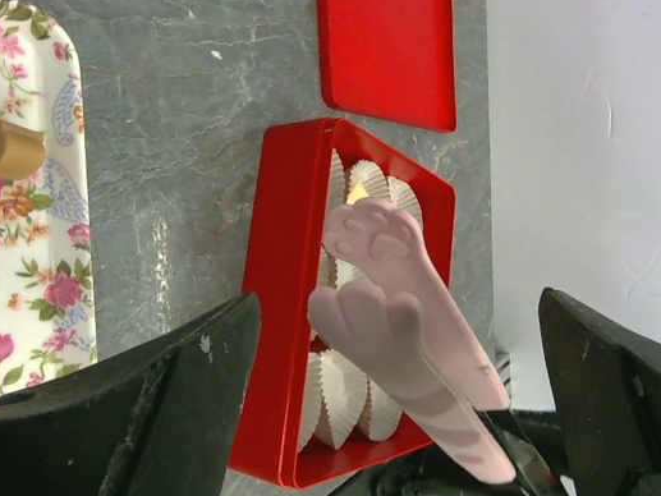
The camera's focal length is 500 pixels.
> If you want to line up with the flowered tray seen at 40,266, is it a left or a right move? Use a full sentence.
The flowered tray seen at 40,266 is positioned to the gripper's left.
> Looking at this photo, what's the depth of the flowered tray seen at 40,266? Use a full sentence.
The camera sees the flowered tray seen at 40,266 at a depth of 23.9 cm.
